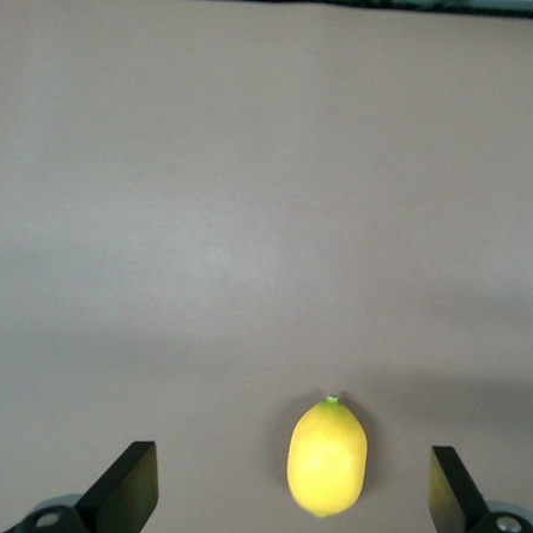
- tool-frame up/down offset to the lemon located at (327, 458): down 7.8 centimeters
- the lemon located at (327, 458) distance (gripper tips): 19.4 centimeters
